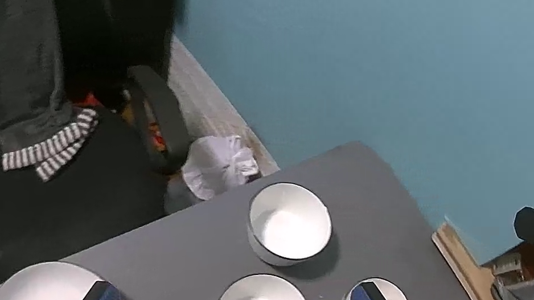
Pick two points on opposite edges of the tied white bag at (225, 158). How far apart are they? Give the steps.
Real size ≈ 19.2 cm
Edges: (182, 178), (250, 148)
Size in the image = √((250 - 182)² + (178 - 148)²) = 74 px
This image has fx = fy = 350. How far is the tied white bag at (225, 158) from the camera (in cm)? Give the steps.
Depth = focal length · real size / size in the image = 350 · 19.2 / 74 = 90.8 cm
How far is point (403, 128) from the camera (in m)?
0.52
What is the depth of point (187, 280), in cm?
41.1
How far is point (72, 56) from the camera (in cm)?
66.4
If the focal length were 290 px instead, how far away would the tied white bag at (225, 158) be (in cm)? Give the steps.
Depth = focal length · real size / size in the image = 290 · 19.2 / 74 = 75.2 cm
